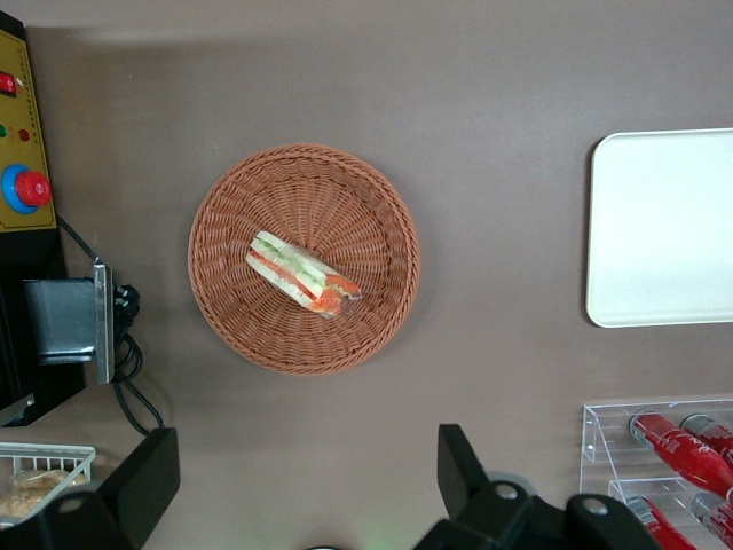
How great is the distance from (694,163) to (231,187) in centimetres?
61.2

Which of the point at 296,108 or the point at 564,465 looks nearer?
the point at 296,108

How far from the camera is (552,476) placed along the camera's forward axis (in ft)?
2.215

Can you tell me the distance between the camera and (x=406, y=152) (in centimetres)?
59.1

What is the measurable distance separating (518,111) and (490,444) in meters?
0.475

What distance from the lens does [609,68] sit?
0.574 meters

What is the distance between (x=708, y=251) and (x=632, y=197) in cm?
13.5

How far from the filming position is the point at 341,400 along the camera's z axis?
652 millimetres

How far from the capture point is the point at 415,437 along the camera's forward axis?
66.3 centimetres

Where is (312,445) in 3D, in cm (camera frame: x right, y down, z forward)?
(-8.6, 24.6, 66.5)

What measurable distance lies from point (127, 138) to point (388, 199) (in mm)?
359

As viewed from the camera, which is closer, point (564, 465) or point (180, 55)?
point (180, 55)

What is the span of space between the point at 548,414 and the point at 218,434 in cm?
49.2

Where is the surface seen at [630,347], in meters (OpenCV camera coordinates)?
(0.378, 0.097, 0.640)

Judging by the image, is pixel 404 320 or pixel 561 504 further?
pixel 561 504

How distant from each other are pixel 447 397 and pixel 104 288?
48.0cm

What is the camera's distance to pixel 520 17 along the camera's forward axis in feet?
1.849

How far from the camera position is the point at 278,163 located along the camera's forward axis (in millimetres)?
557

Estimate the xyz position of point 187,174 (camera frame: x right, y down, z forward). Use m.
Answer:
(-0.245, -0.143, 0.595)

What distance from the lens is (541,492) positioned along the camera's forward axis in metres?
0.680

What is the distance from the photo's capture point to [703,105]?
581mm
